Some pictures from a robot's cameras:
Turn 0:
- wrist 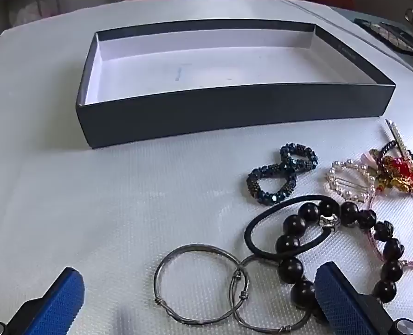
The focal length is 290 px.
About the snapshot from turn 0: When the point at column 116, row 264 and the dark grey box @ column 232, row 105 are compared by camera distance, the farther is the dark grey box @ column 232, row 105.
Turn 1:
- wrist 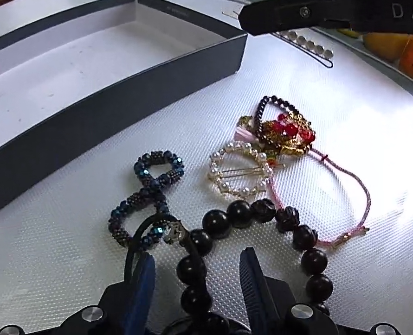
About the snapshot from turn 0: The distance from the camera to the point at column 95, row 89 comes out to 259 mm.
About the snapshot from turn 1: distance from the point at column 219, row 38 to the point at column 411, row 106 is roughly 259 mm
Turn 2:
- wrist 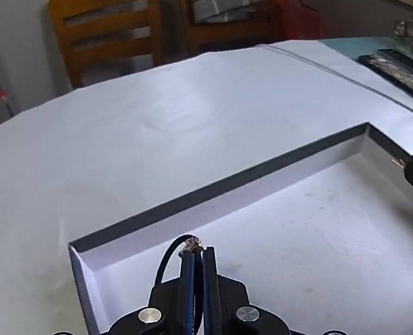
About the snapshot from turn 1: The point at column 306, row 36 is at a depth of 365 mm.
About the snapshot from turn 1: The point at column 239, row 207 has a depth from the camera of 152 mm.
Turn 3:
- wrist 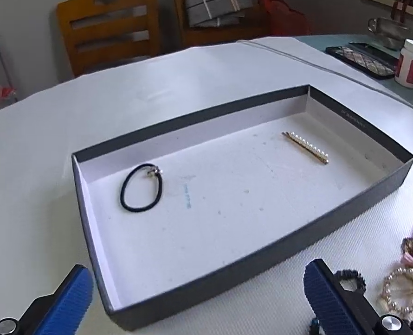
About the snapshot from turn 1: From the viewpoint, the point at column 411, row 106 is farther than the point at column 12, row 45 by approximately 78 mm.
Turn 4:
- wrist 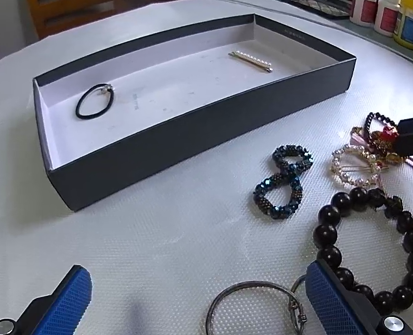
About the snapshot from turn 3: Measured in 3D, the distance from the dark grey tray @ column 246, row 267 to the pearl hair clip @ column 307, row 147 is 171 mm.
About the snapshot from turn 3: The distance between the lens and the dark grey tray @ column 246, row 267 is 174 mm.
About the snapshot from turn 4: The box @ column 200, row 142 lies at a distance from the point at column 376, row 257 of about 143 mm.
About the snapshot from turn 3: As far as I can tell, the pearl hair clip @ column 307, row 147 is 296 mm from the camera.
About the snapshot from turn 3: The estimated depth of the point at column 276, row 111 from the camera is 340 mm.
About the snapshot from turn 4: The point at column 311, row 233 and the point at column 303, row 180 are 43 mm apart.
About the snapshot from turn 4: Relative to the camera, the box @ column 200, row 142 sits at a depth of 207 mm.
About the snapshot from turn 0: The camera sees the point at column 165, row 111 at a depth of 203 mm.
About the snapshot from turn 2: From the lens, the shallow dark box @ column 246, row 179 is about 217 mm away.
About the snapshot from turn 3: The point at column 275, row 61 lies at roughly 515 mm from the camera.
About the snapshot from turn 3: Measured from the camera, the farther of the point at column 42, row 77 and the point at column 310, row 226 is the point at column 42, row 77.
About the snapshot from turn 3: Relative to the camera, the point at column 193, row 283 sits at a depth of 153 mm.
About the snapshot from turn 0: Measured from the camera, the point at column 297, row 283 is 134 mm away.
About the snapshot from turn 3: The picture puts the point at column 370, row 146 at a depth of 279 mm.
